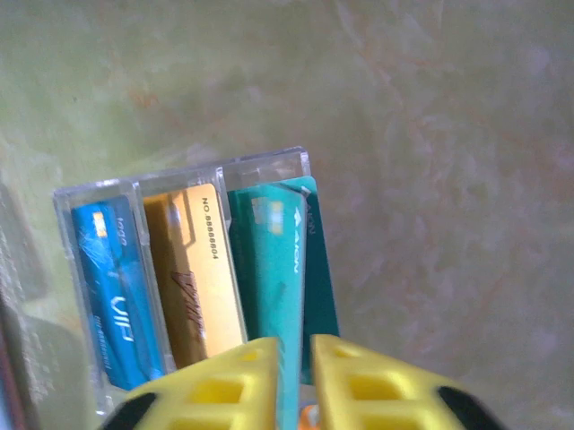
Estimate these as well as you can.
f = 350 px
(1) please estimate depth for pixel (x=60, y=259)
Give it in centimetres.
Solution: 17.9 cm
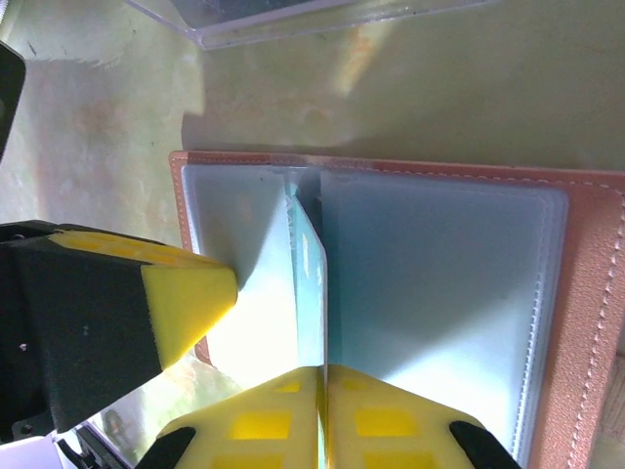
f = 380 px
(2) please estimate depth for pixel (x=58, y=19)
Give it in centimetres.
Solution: 20.4 cm
